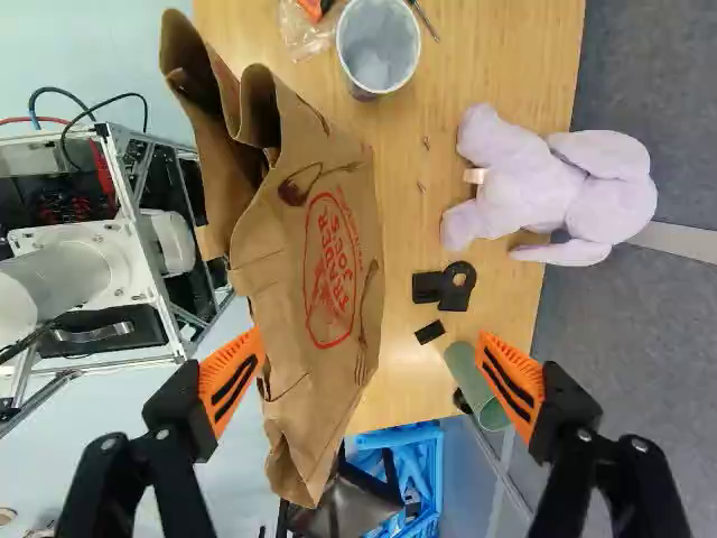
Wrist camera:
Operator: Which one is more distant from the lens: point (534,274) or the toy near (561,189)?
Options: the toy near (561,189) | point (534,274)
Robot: point (534,274)
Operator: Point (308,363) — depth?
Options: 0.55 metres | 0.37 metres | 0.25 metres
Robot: 0.25 metres
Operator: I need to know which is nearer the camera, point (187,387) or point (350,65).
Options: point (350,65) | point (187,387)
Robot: point (187,387)
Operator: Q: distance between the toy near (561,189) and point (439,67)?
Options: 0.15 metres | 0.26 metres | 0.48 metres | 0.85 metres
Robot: 0.26 metres
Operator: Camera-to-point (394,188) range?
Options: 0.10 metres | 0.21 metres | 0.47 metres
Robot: 0.47 metres
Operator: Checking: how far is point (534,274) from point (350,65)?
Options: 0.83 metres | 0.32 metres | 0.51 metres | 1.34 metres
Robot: 0.51 metres
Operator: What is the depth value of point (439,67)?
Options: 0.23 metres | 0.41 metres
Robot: 0.41 metres
